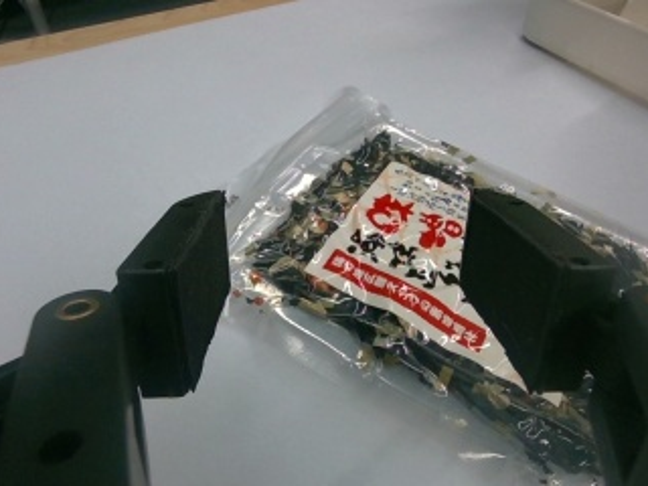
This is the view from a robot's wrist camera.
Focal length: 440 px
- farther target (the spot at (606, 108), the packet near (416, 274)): the spot at (606, 108)
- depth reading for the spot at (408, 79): 14.0 inches
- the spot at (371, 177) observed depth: 10.0 inches
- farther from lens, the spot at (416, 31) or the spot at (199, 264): the spot at (416, 31)
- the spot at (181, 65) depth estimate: 13.2 inches
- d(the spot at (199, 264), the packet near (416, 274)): 5.5 inches
